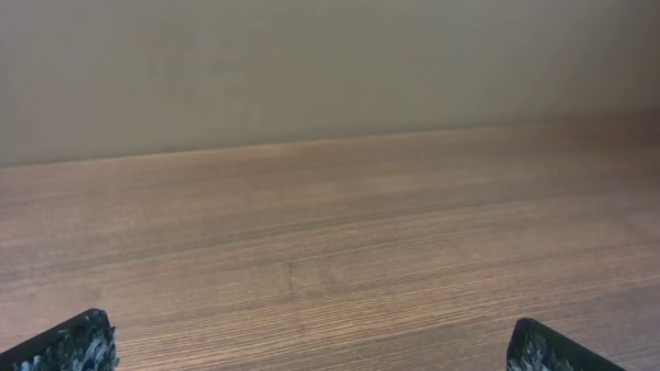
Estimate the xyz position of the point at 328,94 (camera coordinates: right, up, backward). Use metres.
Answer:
(-0.003, 0.138, -0.630)

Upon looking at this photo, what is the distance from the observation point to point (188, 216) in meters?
0.449

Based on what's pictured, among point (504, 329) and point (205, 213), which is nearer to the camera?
point (504, 329)

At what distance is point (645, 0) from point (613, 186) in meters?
0.387

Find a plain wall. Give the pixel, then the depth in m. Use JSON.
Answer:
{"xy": [316, 46], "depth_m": 0.591}

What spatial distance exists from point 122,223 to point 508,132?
23.32 inches

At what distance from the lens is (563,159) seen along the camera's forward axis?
1.993 feet

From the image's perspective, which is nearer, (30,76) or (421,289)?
(421,289)

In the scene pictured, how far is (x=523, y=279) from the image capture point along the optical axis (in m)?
0.377

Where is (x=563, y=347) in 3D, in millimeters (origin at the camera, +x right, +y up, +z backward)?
(43, -30, -78)

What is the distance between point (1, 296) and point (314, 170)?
1.158 feet

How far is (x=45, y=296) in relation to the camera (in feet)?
1.108

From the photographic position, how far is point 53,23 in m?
0.488

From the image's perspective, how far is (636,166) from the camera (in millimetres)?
592

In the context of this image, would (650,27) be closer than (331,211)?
No

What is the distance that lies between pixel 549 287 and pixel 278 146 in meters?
0.399

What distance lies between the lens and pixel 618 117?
2.560ft

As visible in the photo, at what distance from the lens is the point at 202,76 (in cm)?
56.7
